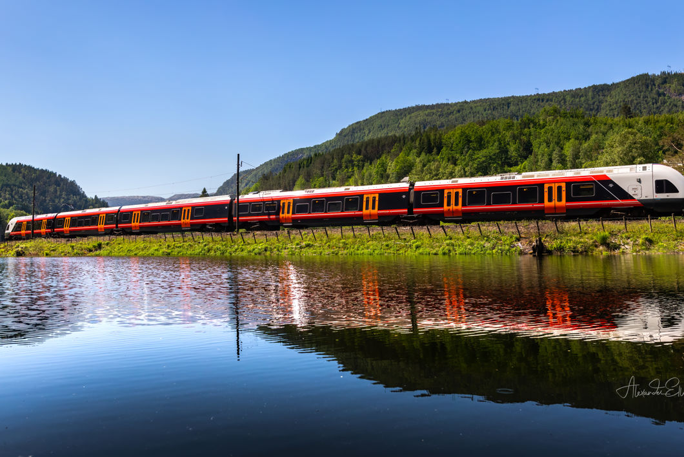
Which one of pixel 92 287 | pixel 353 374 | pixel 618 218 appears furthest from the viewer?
pixel 618 218

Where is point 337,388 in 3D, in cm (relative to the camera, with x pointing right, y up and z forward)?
(-7, -223, 748)

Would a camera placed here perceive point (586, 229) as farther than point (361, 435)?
Yes

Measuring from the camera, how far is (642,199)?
117ft

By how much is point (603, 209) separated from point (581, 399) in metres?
34.0

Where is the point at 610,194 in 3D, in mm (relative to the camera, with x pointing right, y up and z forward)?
(18196, 2321, 36406)

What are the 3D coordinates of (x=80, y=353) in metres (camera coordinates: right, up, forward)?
(-4.87, -2.33, 10.00)

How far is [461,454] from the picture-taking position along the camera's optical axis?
211 inches

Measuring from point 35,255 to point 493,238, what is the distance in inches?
2019

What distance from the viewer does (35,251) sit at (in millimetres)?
62875

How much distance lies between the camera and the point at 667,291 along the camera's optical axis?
53.4 ft

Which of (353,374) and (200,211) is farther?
(200,211)

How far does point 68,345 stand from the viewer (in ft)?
35.1

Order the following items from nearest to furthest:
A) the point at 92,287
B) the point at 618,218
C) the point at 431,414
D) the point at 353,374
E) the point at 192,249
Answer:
the point at 431,414 → the point at 353,374 → the point at 92,287 → the point at 618,218 → the point at 192,249

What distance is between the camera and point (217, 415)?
21.3 ft

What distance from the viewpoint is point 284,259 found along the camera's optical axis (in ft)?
128

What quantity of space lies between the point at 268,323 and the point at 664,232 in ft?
113

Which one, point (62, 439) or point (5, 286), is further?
point (5, 286)

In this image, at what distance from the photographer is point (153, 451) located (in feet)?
18.1

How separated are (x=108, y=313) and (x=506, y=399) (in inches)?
465

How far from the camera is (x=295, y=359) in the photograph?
9219 mm

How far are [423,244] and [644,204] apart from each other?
15.6 m

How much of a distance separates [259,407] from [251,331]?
514 centimetres
